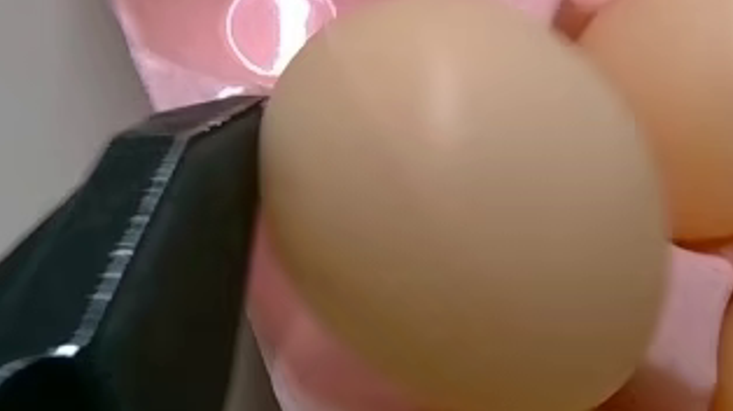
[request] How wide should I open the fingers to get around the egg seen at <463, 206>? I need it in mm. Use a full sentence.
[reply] The egg seen at <463, 206> has a width of 45 mm.
